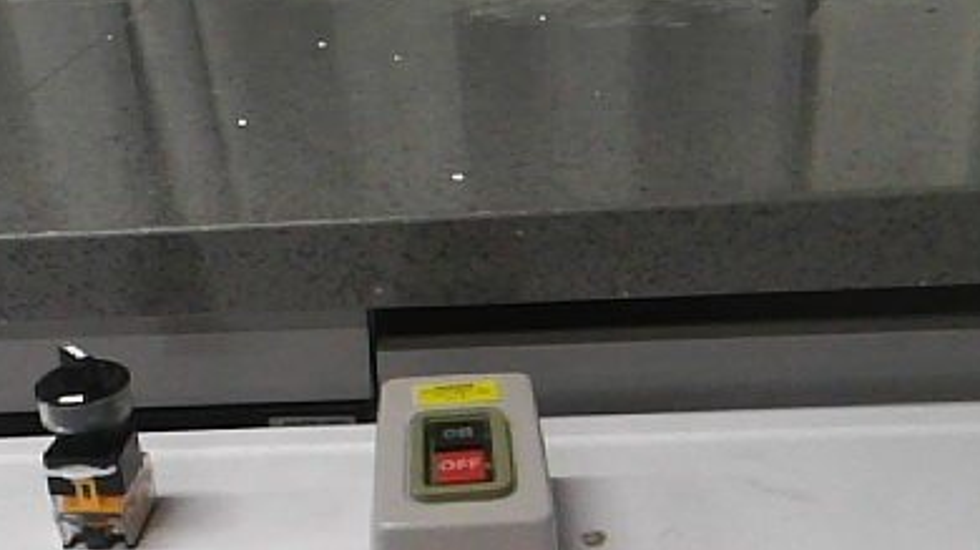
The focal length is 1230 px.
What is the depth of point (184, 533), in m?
0.473
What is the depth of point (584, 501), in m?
0.470
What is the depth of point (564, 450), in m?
0.506
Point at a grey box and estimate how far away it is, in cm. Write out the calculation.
Location: (468, 506)
Endpoints: (373, 509), (559, 509)
Size in pixels = 559 - 373 = 186 px
Real size ≈ 5.7 cm
Depth = focal length · real size / size in pixels = 1230 · 5.7 / 186 = 37.7 cm
